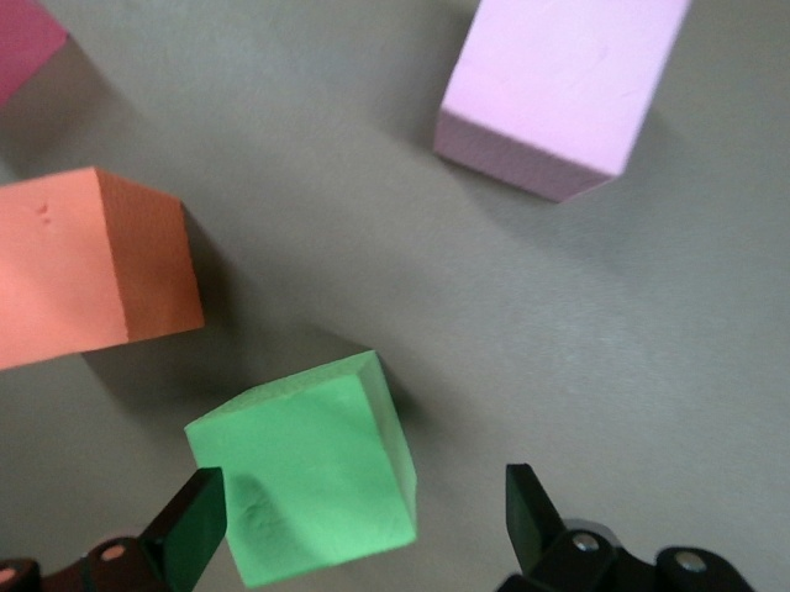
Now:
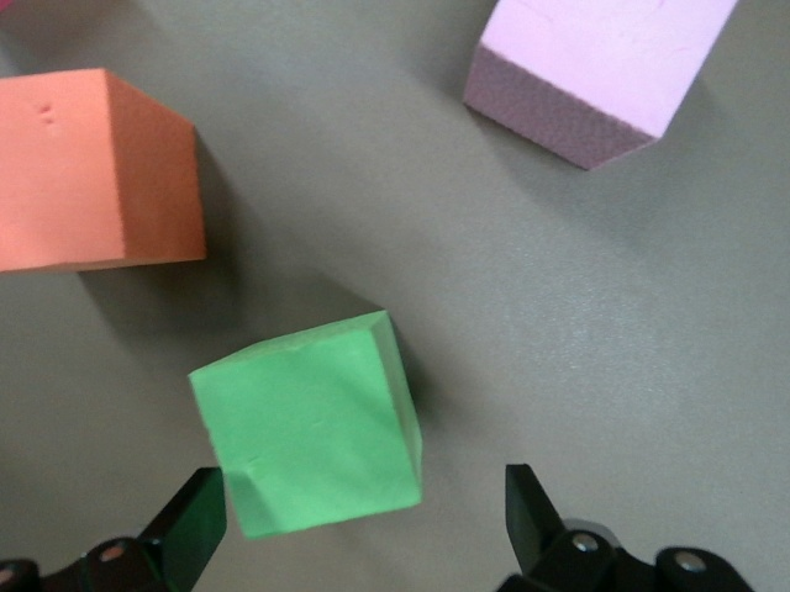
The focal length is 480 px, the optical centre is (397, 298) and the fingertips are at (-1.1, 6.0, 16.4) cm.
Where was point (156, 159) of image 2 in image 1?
[149, 242]
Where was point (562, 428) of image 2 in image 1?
[566, 451]
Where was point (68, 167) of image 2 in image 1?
[68, 262]
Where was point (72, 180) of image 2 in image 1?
[72, 274]
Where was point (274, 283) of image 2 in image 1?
[270, 339]
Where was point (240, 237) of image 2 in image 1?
[234, 301]
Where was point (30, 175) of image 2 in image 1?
[33, 273]
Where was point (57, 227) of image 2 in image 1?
[62, 320]
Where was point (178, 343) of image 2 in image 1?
[180, 407]
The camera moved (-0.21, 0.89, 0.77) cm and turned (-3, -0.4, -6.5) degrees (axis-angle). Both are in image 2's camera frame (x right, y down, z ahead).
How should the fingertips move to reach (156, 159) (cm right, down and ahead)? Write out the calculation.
Match in image 1: (149, 242)
Lens distortion: small
With the camera's turn undone = (149, 242) rotated by (3, 0.4, 6.5) degrees = (160, 189)
Disparity in y = 189 - 159 = 30 px
Pixels from centre = 189 - 298 = -109 px
Depth = (focal length * move down - pixels from centre * move ahead) / disparity = (480 * 0.89 - (-109) * 0.77) / 30 = (427.2 - (-83.93)) / 30 = 511.13 / 30 = 17.0 cm
Right of the camera: about -8.7 cm
Down from the camera: about -5.0 cm
Offset = (right, down, depth) - fingertips = (-8.7, -5.0, 17.0) - (-1.1, 6.0, 16.4) = (-7.6, -11.0, 0.6) cm
Is that point where the fingertips would close? no
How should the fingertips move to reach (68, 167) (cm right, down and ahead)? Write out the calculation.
Match in image 1: (68, 262)
Lens distortion: small
With the camera's turn undone = (68, 262) rotated by (3, 0.4, 6.5) degrees = (78, 200)
Disparity in y = 200 - 167 = 33 px
Pixels from centre = 200 - 298 = -98 px
Depth = (focal length * move down - pixels from centre * move ahead) / disparity = (480 * 0.89 - (-98) * 0.77) / 33 = (427.2 - (-75.46)) / 33 = 502.66 / 33 = 15.2 cm
Right of the camera: about -10.6 cm
Down from the camera: about -4.2 cm
Offset = (right, down, depth) - fingertips = (-10.6, -4.2, 15.2) - (-1.1, 6.0, 16.4) = (-9.5, -10.2, -1.2) cm
Is that point where the fingertips would close? no
